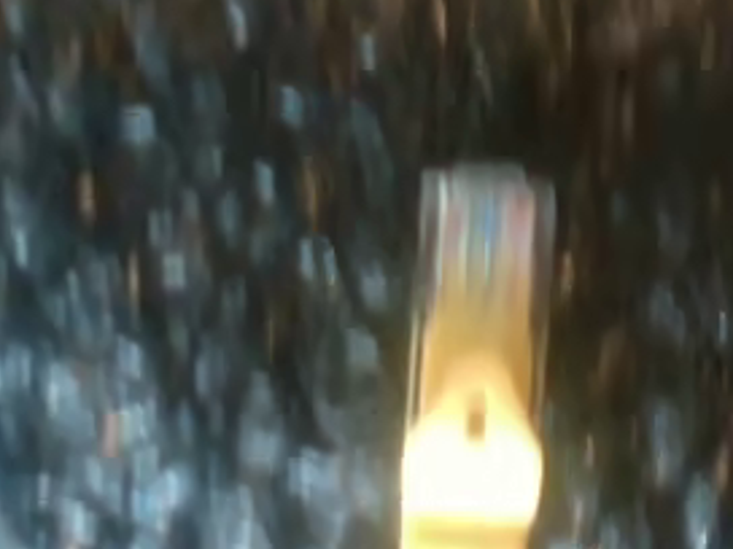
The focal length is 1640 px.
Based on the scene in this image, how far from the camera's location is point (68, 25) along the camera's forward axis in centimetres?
14.5

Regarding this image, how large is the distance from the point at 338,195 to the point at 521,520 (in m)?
0.03

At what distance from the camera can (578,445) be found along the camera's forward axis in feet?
0.52

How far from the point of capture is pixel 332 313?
153 millimetres

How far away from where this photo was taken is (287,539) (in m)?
0.16

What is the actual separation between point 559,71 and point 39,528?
6.6 centimetres

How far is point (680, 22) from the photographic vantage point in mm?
149

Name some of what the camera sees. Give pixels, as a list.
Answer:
- cable [472, 445]

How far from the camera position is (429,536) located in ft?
0.48

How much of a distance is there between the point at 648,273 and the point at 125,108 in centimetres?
5.1

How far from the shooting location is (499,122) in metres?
0.15

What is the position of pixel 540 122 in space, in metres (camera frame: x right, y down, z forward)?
(0.016, -0.014, 0.150)

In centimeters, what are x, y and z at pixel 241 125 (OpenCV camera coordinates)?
(-1.1, -1.4, 14.8)

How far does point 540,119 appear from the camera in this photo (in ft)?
0.49
